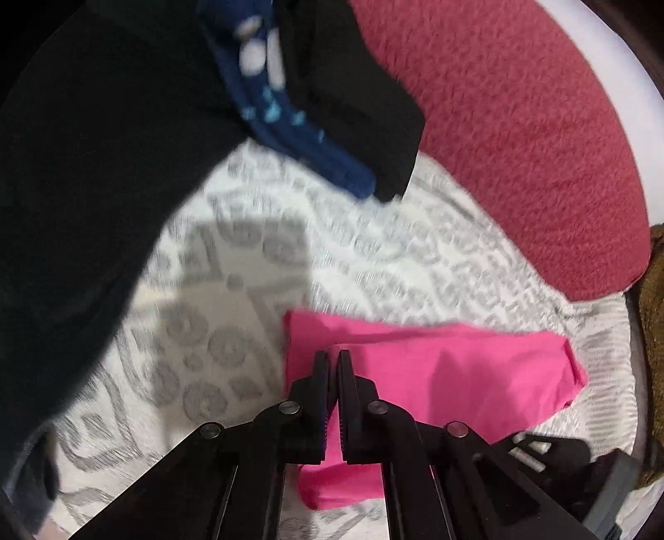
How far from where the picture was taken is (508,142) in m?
0.307

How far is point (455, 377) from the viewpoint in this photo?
19.8 centimetres

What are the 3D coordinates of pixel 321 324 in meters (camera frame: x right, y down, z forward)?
(-0.008, 0.023, 0.166)

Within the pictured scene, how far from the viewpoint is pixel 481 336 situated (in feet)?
0.793

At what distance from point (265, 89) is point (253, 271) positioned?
15.2 centimetres

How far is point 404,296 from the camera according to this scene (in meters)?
0.241

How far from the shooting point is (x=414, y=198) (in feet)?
1.064

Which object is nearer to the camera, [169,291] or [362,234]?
[169,291]

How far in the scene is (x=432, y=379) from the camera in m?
0.184

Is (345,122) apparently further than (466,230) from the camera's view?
No

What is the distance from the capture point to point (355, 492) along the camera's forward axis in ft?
0.387

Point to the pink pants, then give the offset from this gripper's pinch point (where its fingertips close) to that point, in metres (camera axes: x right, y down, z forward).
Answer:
[457,366], offset (0.112, 0.035, 0.073)

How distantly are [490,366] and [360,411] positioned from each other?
8.99 inches

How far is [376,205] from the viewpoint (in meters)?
0.296

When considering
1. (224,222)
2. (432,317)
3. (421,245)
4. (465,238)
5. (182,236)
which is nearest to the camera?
(182,236)

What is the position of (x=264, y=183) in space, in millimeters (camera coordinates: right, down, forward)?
(-62, -95, 210)

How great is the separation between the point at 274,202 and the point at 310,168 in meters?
0.064

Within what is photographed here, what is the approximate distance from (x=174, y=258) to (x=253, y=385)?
0.316 ft

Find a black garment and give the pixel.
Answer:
[83, 165]
